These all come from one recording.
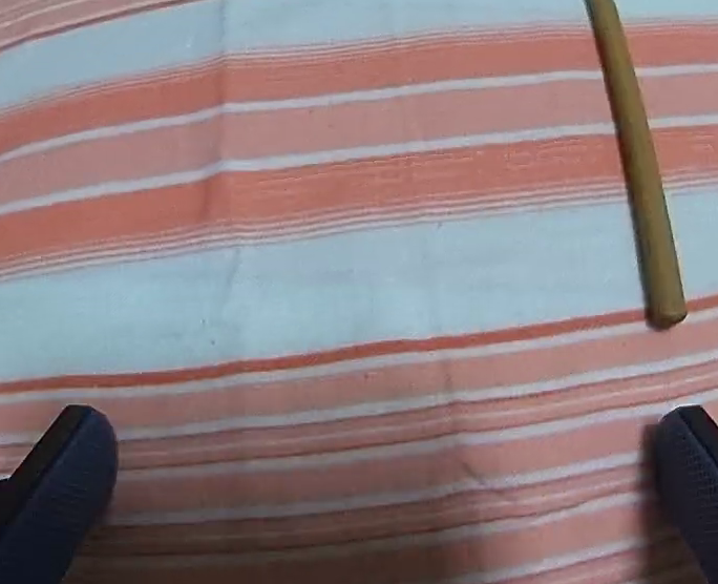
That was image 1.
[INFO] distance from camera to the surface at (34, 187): 143 millimetres.
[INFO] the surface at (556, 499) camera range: 108 millimetres.
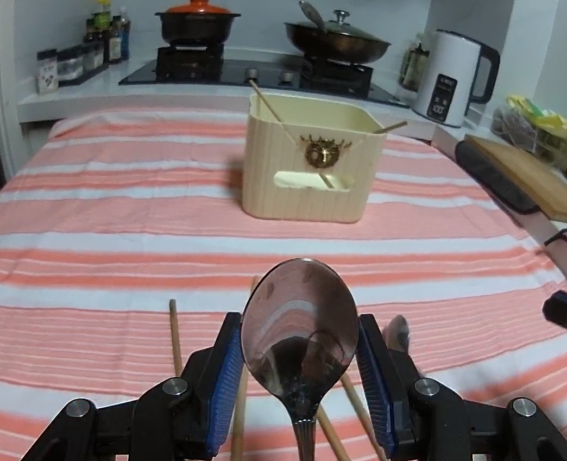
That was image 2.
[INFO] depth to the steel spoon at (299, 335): 113 millimetres.
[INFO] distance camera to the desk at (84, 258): 309 millimetres.
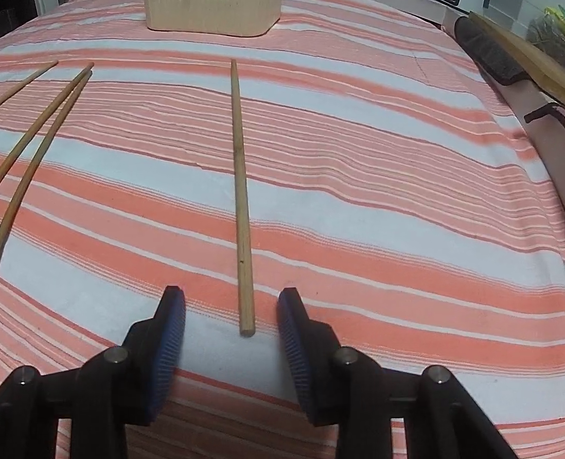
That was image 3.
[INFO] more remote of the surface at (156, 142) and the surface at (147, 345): The surface at (156, 142).
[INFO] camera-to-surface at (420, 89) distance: 271 millimetres.
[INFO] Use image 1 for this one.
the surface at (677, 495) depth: 97 millimetres.
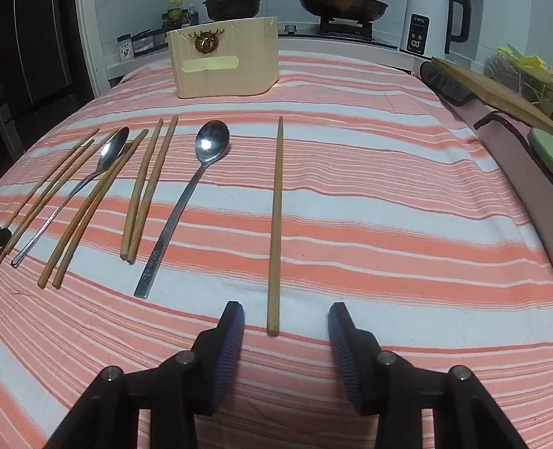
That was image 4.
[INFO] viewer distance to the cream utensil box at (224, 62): 326 millimetres.
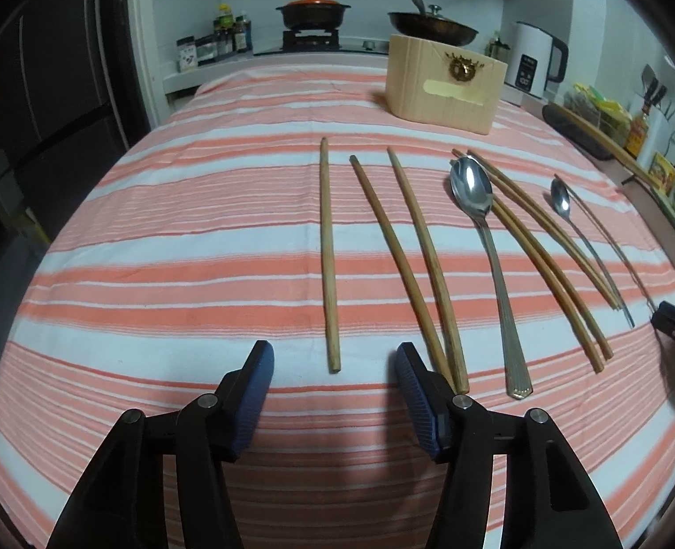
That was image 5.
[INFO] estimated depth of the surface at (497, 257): 166 millimetres.
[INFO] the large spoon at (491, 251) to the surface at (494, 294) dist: 38 millimetres.
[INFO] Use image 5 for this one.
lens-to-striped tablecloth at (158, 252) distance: 160 millimetres.
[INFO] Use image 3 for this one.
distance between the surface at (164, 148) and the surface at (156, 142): 10 millimetres.
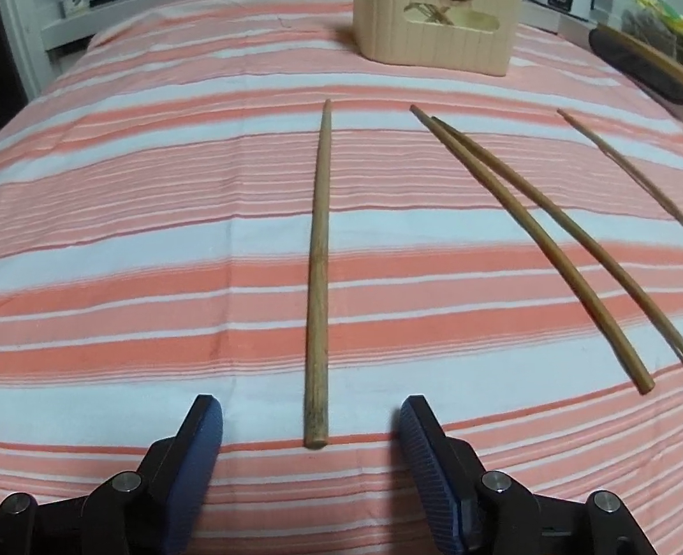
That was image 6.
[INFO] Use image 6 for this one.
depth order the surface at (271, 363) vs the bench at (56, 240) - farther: The bench at (56, 240).
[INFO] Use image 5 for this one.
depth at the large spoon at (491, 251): 169 millimetres.
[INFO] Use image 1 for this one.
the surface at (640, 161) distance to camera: 135 millimetres.
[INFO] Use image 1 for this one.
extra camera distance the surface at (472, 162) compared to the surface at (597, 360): 20 millimetres.
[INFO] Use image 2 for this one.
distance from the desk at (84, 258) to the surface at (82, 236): 39 millimetres.
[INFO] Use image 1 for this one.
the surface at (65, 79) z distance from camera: 157 millimetres.
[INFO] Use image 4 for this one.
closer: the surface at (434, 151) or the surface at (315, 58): The surface at (434, 151).
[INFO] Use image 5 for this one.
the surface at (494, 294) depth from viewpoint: 147 millimetres.
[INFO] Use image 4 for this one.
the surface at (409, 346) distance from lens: 105 millimetres.
